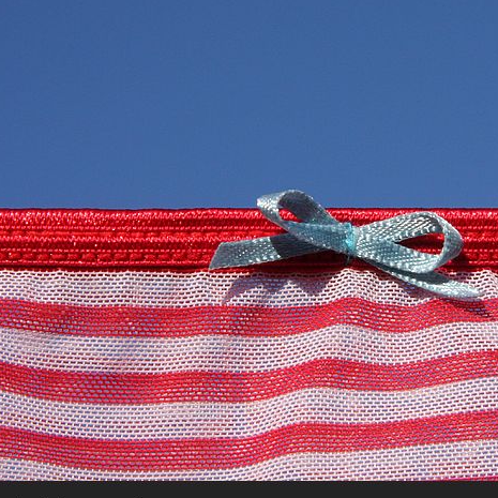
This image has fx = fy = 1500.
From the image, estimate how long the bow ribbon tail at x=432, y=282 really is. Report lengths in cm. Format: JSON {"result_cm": 1.4}
